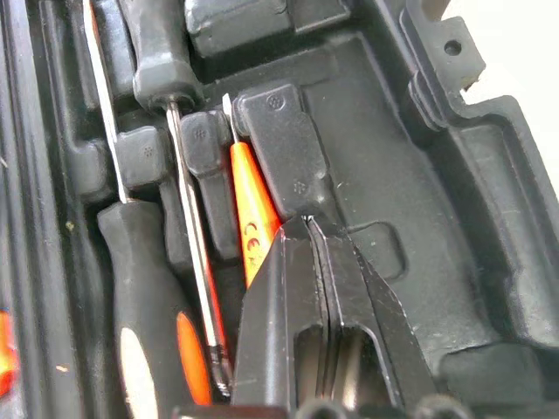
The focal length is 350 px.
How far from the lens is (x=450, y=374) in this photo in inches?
4.20

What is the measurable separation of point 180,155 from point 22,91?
6.5 cm

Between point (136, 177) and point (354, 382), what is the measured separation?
0.091 meters

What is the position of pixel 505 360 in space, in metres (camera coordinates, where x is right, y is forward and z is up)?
(0.070, 0.105, -0.046)

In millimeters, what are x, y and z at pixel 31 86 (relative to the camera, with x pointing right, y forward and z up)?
(-89, 122, 46)

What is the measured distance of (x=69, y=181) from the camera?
0.119 meters

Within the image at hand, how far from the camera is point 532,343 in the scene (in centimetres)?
9.2

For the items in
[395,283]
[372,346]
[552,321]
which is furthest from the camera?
[395,283]

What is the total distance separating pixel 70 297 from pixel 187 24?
104mm

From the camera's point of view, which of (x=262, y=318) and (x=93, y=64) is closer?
(x=262, y=318)

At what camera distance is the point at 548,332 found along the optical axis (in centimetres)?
9.1

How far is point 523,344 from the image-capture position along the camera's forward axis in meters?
0.098

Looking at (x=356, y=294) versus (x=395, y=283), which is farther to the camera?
(x=395, y=283)

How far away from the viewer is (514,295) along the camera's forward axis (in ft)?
0.307

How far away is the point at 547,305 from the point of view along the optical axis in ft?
0.302

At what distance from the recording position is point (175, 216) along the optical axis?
0.371 feet

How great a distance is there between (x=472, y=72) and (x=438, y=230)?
50 millimetres

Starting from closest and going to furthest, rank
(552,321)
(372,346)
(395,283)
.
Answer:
(372,346), (552,321), (395,283)

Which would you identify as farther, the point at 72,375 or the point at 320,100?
the point at 320,100

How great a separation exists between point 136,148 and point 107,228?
1.12 inches

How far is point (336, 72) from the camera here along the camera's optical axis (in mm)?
130

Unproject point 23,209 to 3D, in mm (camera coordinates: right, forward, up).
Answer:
(-85, 113, 1)
